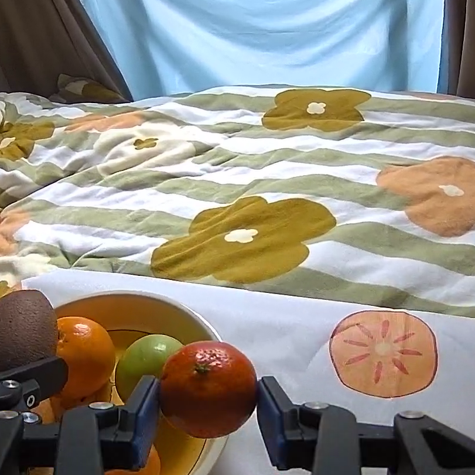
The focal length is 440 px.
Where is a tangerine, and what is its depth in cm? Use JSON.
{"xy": [210, 387], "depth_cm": 12.9}
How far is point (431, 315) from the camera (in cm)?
30.8
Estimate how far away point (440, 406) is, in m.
0.251
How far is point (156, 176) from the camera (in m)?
0.939
